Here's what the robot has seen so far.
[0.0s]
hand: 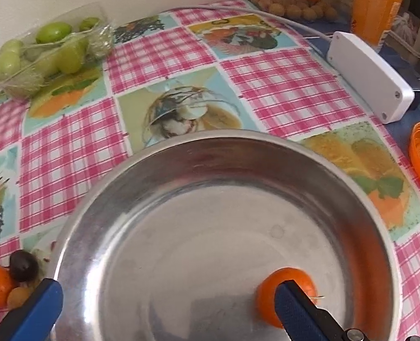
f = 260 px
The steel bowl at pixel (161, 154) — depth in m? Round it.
0.18 m

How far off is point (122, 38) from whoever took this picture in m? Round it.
0.34 m

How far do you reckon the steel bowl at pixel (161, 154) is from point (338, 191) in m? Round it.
0.13 m

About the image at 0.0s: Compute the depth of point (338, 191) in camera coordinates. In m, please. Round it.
0.16 m

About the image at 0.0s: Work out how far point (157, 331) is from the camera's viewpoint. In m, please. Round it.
0.14 m

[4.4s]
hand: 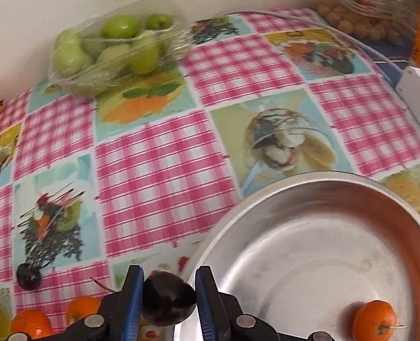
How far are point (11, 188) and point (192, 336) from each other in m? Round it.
0.27 m

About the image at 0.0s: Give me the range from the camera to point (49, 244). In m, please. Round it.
0.18 m

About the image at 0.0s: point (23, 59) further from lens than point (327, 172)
Yes

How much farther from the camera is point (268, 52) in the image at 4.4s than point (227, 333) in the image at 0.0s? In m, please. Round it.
0.17 m

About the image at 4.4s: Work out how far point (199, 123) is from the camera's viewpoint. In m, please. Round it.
0.26 m

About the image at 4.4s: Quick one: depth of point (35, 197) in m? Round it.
0.24 m

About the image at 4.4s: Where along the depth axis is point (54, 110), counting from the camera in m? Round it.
0.31 m

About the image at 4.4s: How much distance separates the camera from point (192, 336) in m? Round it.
0.15 m

